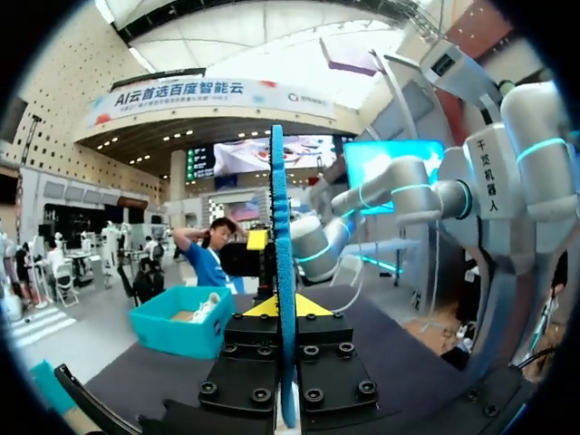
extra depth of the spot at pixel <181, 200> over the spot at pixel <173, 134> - 1.1 metres.
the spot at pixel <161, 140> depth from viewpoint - 5.5 metres.
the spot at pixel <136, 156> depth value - 5.7 metres.
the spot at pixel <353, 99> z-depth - 5.2 metres.
